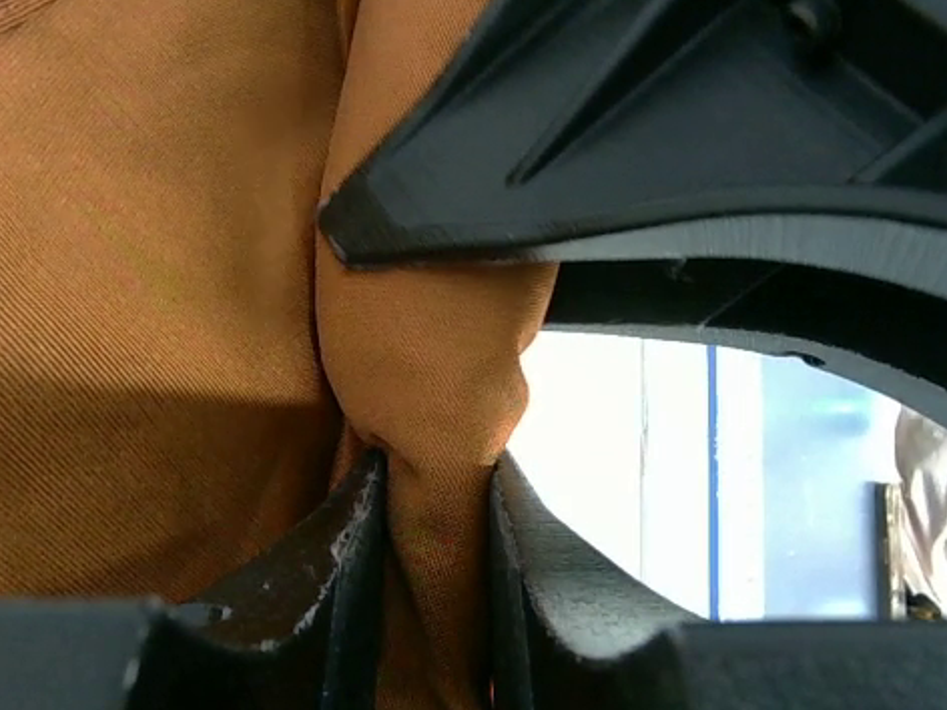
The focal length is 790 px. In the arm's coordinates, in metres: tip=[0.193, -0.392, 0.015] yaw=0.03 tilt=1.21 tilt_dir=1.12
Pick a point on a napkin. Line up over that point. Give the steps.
Napkin: pixel (436, 382)
Where the gripper would land: (372, 464)
Offset right in the image ≈ -0.016 m (measured in the arm's xy plane; from this camera angle, the point appears right of the landing spot)
Offset up in the image ≈ 0.014 m
Image right, in the arm's axes = (cos(yaw), sin(yaw)) = (cos(0.03), sin(0.03)) = (1.000, 0.030)
Image up, in the arm's axes = (-sin(yaw), cos(yaw)) = (-0.030, 1.000)
Move = offset right × image right + offset up × image up = -0.016 × (1.000, 0.030) + 0.014 × (-0.030, 1.000) = (-0.016, 0.014) m
Target = tip + move = (0.193, -0.392) + (-0.016, 0.014) = (0.177, -0.378) m
Length of the move = √((-0.016)² + 0.014²) = 0.021 m
Lined up before moving (within 0.02 m)? 0.021 ≥ 0.02, so no
